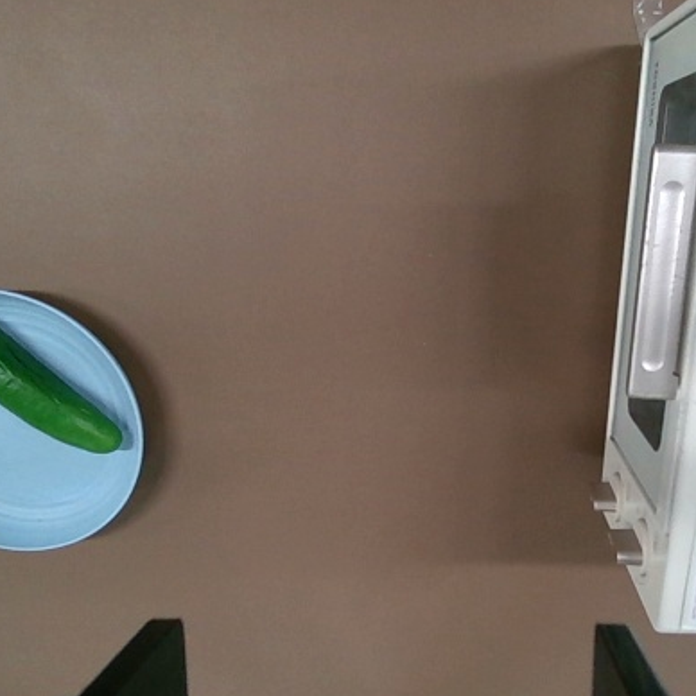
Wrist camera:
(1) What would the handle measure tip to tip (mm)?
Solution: 132 millimeters
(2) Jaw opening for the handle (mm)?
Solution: 23 millimeters
